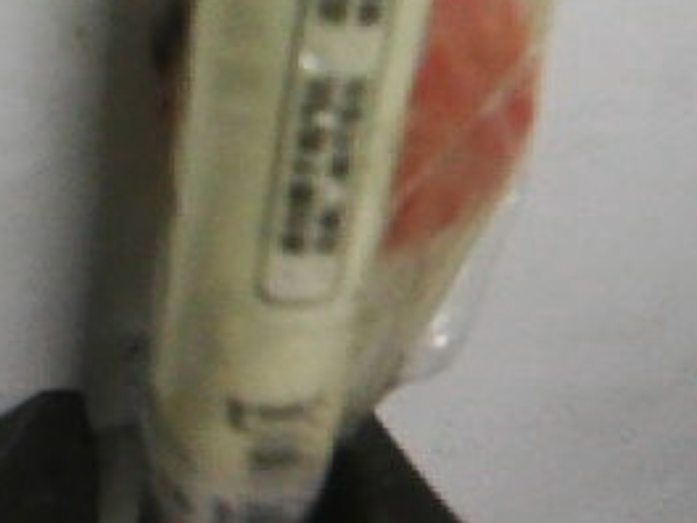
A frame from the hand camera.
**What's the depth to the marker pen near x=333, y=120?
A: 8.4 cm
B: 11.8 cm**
A

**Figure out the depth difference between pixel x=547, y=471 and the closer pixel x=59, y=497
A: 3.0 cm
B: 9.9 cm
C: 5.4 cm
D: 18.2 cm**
C

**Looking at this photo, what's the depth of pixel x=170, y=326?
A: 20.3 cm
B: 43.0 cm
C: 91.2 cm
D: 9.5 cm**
D

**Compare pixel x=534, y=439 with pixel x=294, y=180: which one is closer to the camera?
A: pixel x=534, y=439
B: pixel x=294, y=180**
B

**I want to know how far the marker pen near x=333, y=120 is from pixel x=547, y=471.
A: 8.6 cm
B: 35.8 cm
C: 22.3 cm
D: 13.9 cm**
A

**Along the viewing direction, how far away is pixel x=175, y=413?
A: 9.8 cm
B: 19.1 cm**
A

